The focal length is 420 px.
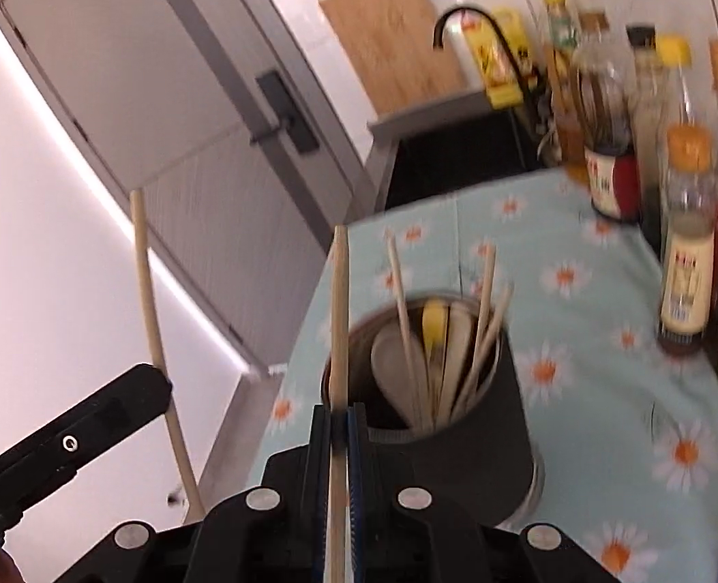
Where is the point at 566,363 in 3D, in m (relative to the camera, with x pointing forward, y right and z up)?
(0.354, 0.196, -0.064)

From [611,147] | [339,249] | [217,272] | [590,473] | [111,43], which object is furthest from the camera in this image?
[217,272]

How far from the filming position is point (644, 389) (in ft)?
0.965

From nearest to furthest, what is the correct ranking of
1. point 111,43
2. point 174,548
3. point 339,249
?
point 174,548 → point 339,249 → point 111,43

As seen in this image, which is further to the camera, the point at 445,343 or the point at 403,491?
the point at 445,343

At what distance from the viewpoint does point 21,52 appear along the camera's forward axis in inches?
38.50

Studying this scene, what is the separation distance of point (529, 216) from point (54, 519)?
5.103 ft

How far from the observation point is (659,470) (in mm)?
237

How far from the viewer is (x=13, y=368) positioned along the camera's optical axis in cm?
98.0

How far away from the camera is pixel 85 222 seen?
132.2cm

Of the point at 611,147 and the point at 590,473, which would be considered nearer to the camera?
the point at 590,473

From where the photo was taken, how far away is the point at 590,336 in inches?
14.28

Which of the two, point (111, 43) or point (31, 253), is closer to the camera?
point (111, 43)

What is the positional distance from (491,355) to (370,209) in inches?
23.52

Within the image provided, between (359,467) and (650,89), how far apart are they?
0.421 m

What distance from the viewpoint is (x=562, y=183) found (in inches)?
22.73

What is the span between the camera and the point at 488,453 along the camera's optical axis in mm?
205

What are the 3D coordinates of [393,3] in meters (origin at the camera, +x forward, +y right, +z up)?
(0.856, 0.096, 0.712)

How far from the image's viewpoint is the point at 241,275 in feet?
5.241

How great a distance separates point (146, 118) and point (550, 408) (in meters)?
1.406

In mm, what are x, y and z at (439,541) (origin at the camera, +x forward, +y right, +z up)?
(66, 15, -45)

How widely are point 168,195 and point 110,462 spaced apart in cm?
100.2

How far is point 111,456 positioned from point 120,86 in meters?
1.300
